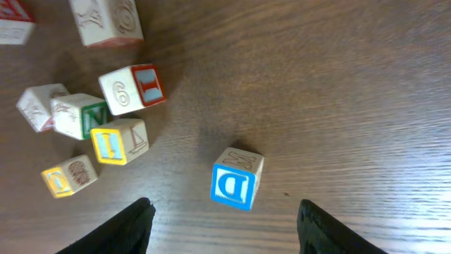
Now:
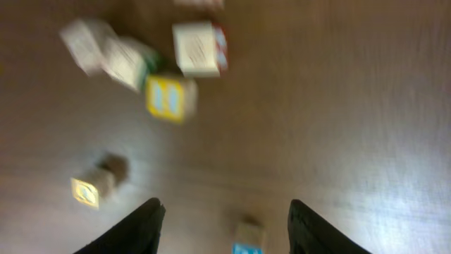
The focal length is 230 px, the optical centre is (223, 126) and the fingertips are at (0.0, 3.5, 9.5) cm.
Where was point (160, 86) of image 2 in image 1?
[103, 137]
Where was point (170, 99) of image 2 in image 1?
[114, 147]
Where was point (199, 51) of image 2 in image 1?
[124, 96]
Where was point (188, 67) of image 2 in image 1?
[119, 111]
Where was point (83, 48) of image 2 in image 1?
[34, 113]
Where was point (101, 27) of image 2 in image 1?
[50, 90]
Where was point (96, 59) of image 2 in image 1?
[47, 120]
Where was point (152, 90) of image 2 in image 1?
[97, 143]
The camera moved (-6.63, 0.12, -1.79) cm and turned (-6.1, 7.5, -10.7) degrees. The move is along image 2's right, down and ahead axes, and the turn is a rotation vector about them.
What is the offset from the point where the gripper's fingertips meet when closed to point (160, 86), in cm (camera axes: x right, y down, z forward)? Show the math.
Same point in image 1: (103, 137)
Lens distortion: small
Corrected for the turn = (103, 137) rotated by (6.1, -7.5, 10.7) degrees = (63, 85)
Shift in x = 63 − 160 = -97 px
Pixels from centre = 63 − 223 = -160 px
Depth = (focal length × move right − pixels from centre × move ahead) / shift = (230 × (-6.63) − (-160) × (-1.79)) / (-97) = (-1524.9 − 286.4) / (-97) = -1811.3 / (-97) = 18.7 cm
Right of the camera = (x − centre x) × depth / focal length = (160 − 223) × 18.7 / 230 = -5.1 cm
Down from the camera = (y − centre y) × depth / focal length = (86 − 126) × 18.7 / 230 = -3.3 cm
Offset = (right, down, depth) − fingertips = (-5.1, -3.3, 18.7) − (0.0, 3.5, 9.5) = (-5.1, -6.8, 9.2) cm
Between the fingers? no
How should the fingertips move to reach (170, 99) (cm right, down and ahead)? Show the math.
Same point in image 1: (114, 147)
Lens distortion: small
Corrected for the turn = (114, 147) rotated by (6.1, -7.5, 10.7) degrees = (75, 98)
Shift in x = 75 − 170 = -95 px
Pixels from centre = 75 − 223 = -148 px
Depth = (focal length × move right − pixels from centre × move ahead) / shift = (230 × (-6.63) − (-148) × (-1.79)) / (-95) = (-1524.9 − 264.92) / (-95) = -1789.82 / (-95) = 18.8 cm
Right of the camera = (x − centre x) × depth / focal length = (170 − 223) × 18.8 / 230 = -4.3 cm
Down from the camera = (y − centre y) × depth / focal length = (99 − 126) × 18.8 / 230 = -2.2 cm
Offset = (right, down, depth) − fingertips = (-4.3, -2.2, 18.8) − (0.0, 3.5, 9.5) = (-4.3, -5.7, 9.3) cm
Between the fingers? no
